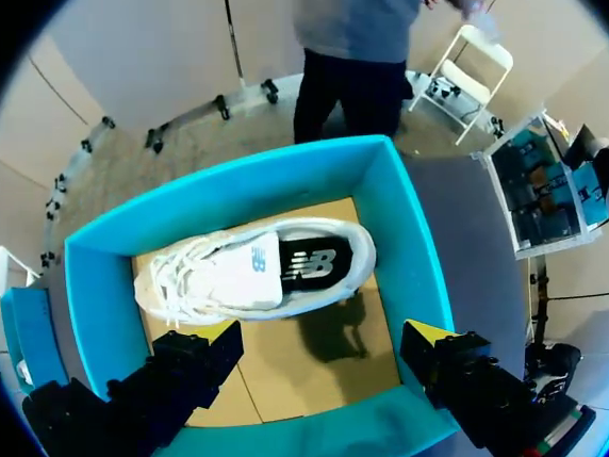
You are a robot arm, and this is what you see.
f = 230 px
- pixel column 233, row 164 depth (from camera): 167 millimetres
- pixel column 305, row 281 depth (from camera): 229 millimetres
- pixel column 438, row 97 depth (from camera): 1434 millimetres
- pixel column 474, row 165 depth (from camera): 343 millimetres
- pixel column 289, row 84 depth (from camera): 1353 millimetres
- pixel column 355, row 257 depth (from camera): 171 millimetres
